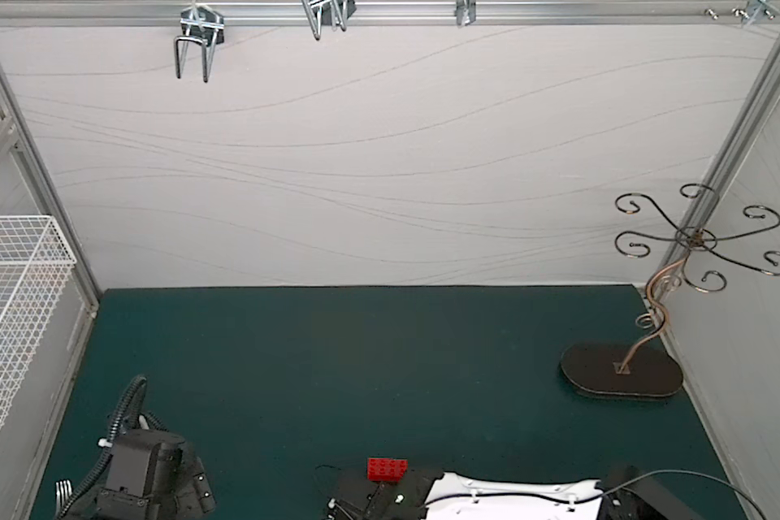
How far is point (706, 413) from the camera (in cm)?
111.4
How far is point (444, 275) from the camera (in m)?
1.240
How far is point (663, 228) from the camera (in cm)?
89.9
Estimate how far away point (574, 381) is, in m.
1.081
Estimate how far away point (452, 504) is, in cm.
59.2
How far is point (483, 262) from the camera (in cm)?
122.4
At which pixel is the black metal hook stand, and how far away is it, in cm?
(600, 368), 110.0 cm
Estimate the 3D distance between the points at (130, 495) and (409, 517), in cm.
27.4
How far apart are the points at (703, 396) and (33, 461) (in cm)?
123.9
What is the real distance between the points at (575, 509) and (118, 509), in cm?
41.2
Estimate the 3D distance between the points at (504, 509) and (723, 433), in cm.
75.2
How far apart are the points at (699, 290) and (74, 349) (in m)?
1.107
